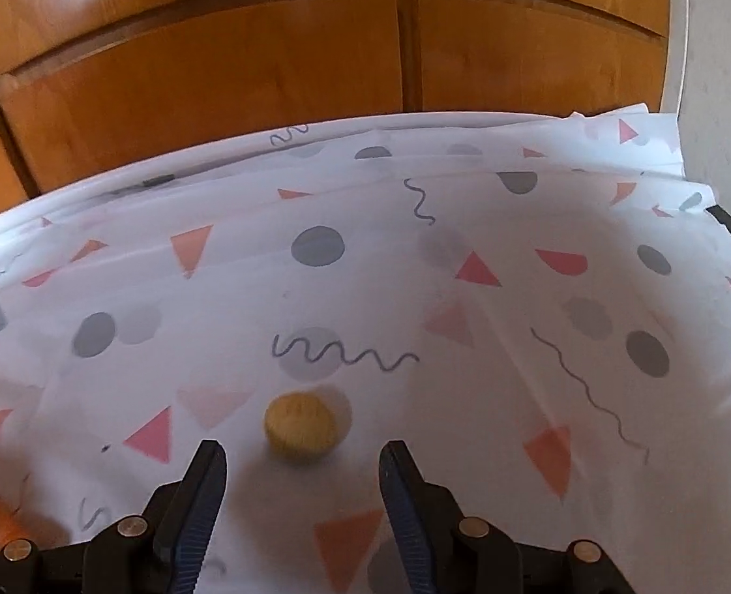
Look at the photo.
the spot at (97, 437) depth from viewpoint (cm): 14.4
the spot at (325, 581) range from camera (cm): 10.7
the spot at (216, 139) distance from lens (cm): 32.8
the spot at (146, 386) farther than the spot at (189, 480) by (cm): 8.2
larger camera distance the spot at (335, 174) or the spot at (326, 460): spot at (335, 174)
